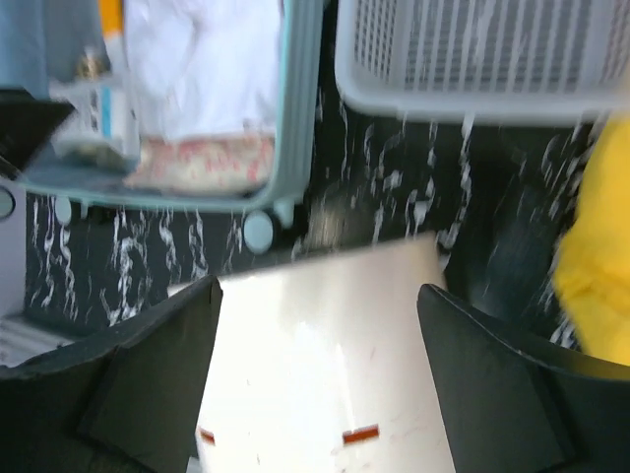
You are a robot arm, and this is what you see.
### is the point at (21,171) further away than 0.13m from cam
yes

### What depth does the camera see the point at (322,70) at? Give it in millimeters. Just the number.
467

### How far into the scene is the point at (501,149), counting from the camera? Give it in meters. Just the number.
0.405

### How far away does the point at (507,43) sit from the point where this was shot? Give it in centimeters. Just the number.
38.9

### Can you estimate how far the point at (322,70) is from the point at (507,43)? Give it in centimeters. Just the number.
20.4

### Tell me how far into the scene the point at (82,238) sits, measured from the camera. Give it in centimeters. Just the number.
63.6

